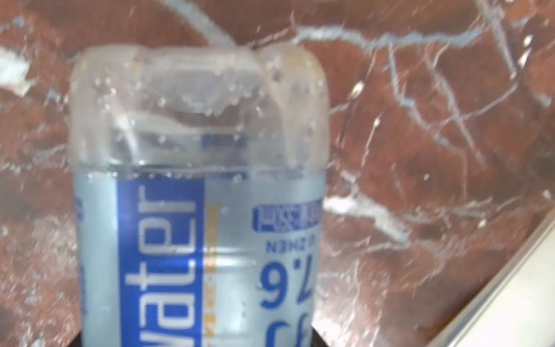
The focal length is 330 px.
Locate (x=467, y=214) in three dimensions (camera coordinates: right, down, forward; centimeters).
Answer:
(6.7, 1.4, 14.6)

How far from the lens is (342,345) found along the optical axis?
0.144 metres

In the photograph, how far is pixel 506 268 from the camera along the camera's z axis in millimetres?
155

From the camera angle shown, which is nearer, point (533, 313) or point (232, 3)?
point (232, 3)

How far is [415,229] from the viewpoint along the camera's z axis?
0.142 m

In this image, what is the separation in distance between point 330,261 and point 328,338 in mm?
30

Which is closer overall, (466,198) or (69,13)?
(69,13)

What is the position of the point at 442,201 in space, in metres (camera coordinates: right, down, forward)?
(0.058, 0.009, 0.142)

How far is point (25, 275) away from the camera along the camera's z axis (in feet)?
0.347

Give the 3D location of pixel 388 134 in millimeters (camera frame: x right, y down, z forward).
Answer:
(37, -13, 131)

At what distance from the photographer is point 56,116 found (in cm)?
9.9

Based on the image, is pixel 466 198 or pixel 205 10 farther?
pixel 466 198

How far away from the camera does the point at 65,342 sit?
114 millimetres

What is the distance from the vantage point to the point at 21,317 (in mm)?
108

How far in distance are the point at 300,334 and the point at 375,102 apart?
8.2 cm

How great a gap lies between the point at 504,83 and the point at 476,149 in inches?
0.90

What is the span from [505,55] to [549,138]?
0.111 feet

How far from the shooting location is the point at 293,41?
116 millimetres

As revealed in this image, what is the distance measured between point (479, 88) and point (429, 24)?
28mm

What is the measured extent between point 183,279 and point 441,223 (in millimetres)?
113

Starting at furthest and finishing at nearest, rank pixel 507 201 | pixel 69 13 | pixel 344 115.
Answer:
pixel 507 201 > pixel 344 115 > pixel 69 13

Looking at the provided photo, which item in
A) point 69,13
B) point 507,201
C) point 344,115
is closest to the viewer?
point 69,13

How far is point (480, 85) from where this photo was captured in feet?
0.448
